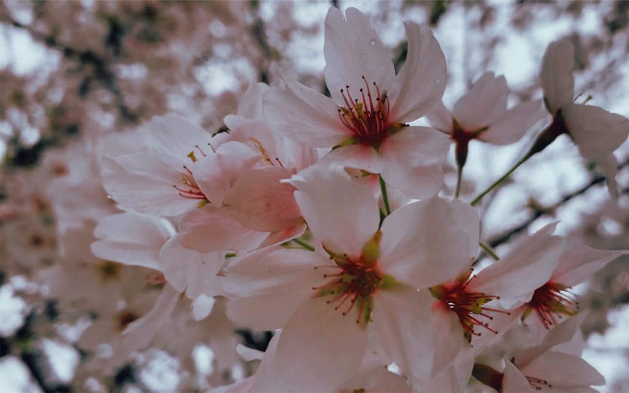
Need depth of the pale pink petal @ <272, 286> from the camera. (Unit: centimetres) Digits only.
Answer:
7.3
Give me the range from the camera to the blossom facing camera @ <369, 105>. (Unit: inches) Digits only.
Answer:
3.3
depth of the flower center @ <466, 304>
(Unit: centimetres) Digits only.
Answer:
7.8
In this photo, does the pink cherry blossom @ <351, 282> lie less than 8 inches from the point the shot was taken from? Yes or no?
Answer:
yes
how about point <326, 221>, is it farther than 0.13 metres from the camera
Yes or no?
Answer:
no
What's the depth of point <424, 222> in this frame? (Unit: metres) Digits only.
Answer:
0.068
